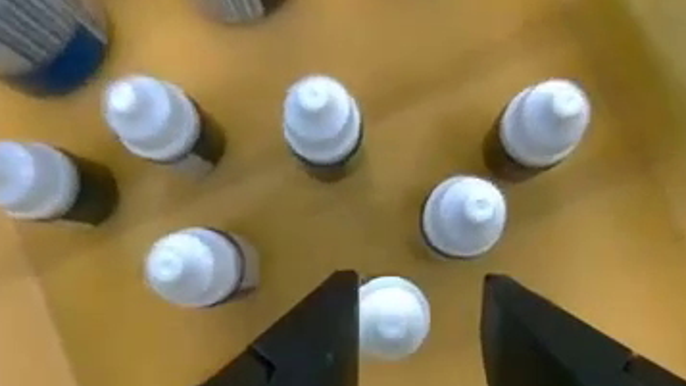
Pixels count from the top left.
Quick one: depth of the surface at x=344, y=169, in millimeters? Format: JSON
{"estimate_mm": 162}
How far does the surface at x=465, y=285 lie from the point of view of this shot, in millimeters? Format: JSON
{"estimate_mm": 166}
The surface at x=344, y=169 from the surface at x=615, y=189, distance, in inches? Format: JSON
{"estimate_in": 2.9}
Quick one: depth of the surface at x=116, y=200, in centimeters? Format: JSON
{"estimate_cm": 17.3}
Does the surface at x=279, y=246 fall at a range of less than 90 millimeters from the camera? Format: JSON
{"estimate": false}
